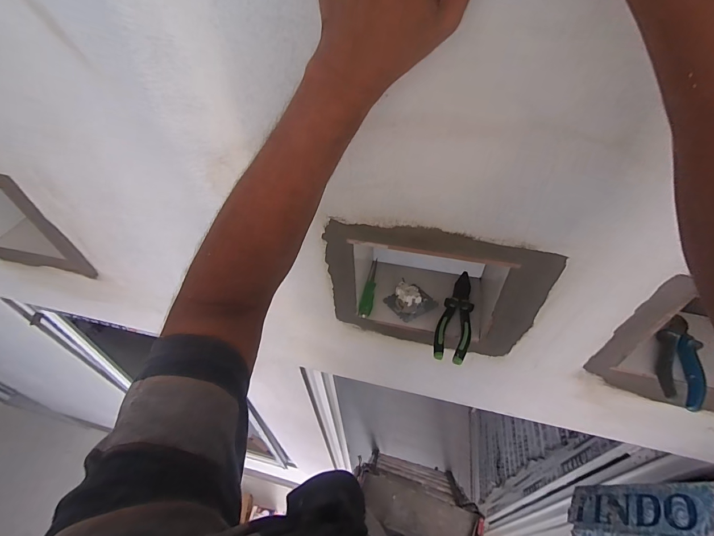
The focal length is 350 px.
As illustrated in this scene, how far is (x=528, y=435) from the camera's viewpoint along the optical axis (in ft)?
5.155

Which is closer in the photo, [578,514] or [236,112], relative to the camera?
[236,112]

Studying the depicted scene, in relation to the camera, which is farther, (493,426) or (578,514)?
(493,426)

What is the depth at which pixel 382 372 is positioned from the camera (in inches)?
34.50

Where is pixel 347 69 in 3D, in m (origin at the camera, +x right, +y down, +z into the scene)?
(-0.006, -0.131, 0.229)

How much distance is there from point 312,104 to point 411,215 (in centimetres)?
19.6

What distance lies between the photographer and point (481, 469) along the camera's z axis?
2352mm

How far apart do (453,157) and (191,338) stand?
0.288 meters

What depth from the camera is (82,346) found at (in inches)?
47.22

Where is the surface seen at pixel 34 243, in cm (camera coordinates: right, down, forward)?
(-77.1, -5.9, 83.0)

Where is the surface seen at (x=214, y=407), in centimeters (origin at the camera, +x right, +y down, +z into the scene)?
(-9.9, 9.7, 24.0)

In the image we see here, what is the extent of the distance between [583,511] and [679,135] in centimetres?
99.5

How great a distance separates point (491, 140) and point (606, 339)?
1.125 ft

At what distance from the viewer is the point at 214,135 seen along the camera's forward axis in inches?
15.31

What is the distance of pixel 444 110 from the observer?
0.314 m

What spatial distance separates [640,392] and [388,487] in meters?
0.577

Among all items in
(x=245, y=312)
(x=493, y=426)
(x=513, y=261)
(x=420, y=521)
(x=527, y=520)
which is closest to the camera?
(x=245, y=312)

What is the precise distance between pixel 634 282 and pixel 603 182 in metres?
0.146

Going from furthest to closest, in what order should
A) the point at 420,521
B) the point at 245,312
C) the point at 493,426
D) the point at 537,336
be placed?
the point at 493,426
the point at 420,521
the point at 537,336
the point at 245,312

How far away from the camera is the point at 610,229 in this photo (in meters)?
0.349

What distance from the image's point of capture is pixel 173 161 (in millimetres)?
467

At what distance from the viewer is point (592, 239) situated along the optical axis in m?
0.366

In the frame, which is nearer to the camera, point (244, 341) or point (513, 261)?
point (244, 341)
